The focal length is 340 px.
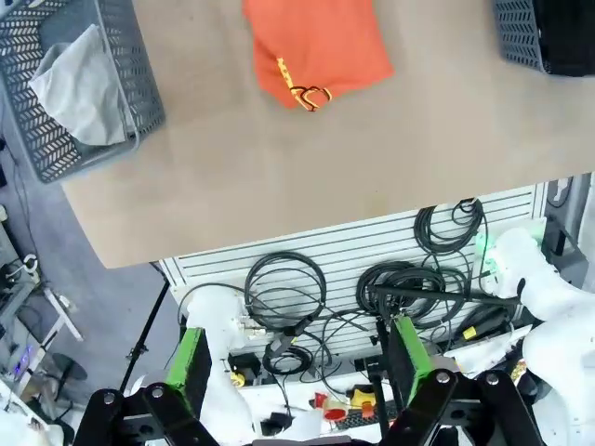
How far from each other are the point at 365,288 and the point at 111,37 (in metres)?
0.777

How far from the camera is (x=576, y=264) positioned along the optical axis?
127.8 centimetres

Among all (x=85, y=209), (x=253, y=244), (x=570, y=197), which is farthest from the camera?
(x=570, y=197)

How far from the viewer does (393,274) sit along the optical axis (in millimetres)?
820

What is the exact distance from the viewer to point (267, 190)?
577mm

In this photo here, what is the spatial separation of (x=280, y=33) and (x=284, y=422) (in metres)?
1.165

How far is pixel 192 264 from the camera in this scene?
0.836m

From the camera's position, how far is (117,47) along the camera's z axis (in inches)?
14.23

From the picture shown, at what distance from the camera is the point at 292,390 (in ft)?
3.270

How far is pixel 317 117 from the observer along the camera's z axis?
511 millimetres

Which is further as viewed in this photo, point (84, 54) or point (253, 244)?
point (253, 244)

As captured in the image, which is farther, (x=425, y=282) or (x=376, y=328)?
(x=376, y=328)

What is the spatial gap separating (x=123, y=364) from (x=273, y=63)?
2627 millimetres

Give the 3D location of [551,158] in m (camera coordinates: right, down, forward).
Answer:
(0.512, -0.130, 0.526)

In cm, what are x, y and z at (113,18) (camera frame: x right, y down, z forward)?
(-25.1, -28.3, 35.2)

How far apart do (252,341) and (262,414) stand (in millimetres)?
345

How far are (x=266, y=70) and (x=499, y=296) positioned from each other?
82.5 cm

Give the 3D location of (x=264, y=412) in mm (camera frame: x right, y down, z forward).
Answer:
(-112, 666, 1053)

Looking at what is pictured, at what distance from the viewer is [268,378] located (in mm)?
1026

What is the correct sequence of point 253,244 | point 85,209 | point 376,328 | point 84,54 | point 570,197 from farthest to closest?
point 570,197 → point 376,328 → point 253,244 → point 85,209 → point 84,54

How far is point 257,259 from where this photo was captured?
82.4 centimetres

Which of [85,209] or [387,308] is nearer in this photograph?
[85,209]

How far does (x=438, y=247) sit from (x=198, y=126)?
621mm
